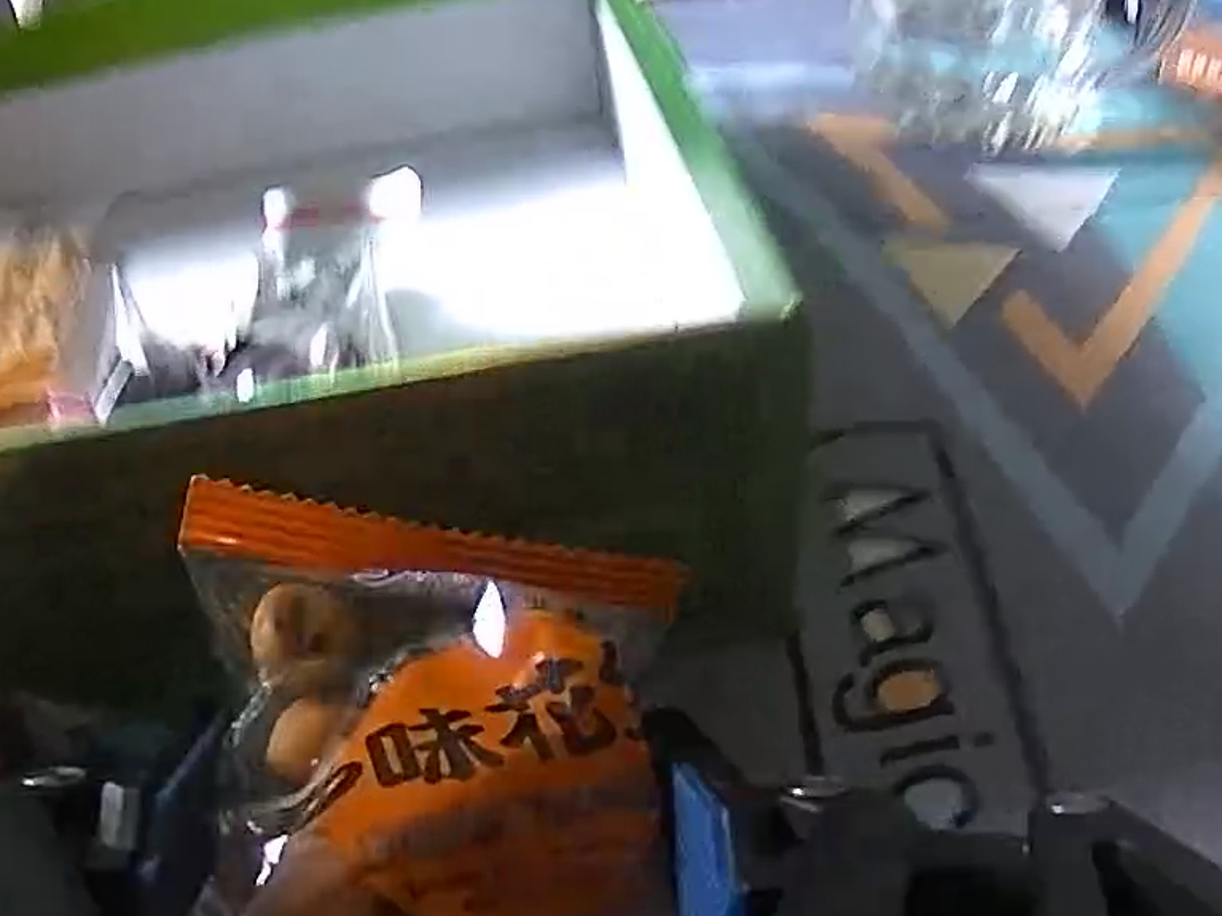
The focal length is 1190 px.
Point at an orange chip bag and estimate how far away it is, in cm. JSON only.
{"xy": [442, 861], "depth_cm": 11.5}
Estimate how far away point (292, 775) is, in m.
0.123
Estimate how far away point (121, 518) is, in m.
0.176
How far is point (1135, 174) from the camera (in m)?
0.285
